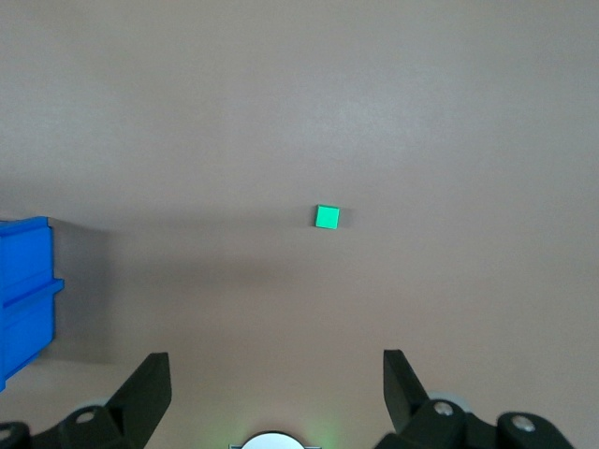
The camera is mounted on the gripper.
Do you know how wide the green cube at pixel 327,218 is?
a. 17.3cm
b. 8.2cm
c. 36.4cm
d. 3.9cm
d. 3.9cm
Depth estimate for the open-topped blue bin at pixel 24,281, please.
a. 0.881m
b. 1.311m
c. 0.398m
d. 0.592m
d. 0.592m
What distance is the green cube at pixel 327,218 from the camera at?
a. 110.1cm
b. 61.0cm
b. 61.0cm
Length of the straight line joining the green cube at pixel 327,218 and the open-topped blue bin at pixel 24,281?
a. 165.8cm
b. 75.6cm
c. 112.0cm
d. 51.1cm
d. 51.1cm
